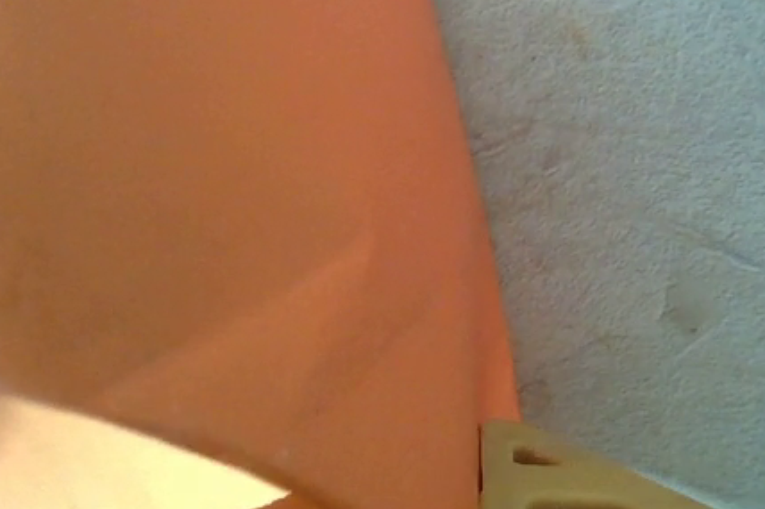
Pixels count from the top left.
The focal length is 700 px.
how far should the hand go to the side and up or down to be in front of the orange paper at (201, 231)
[cm]
Answer: 3 centimeters left, then 4 centimeters up
The orange paper at (201, 231) — depth, in cm?
Answer: 7 centimeters
